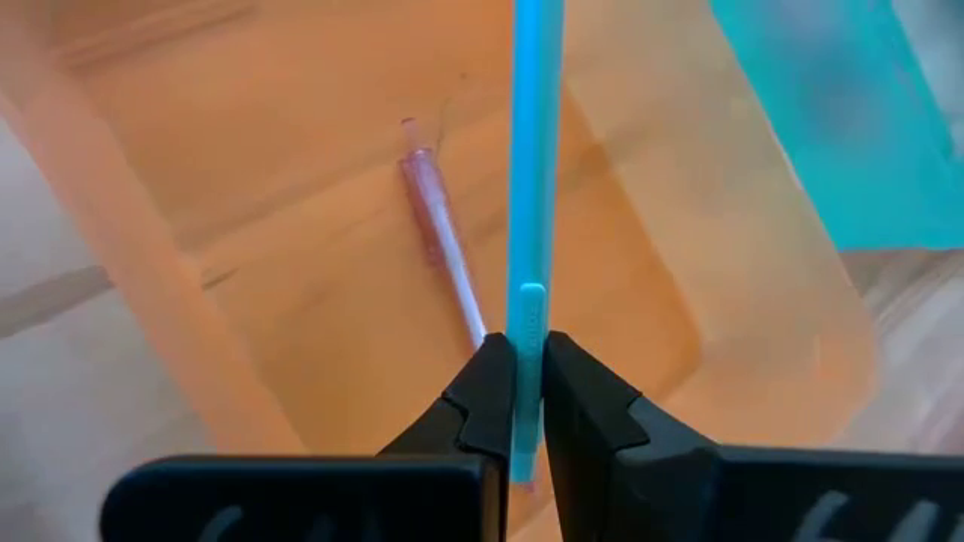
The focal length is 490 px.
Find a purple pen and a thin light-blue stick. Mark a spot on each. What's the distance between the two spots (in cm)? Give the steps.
Purple pen: pixel (419, 170), depth ≈ 18.5 cm
Thin light-blue stick: pixel (536, 80), depth ≈ 8.5 cm
Gap in the image plane ≈ 3.4 cm
Depth gap = 18.5 − 8.5 = 10.0 cm
Straight-line distance = √(gap in the image plane² + depth gap²) = √(3.4² + 10.0²) = 10.6 cm
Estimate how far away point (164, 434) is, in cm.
14.8
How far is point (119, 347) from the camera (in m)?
0.147
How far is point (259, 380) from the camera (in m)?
0.159
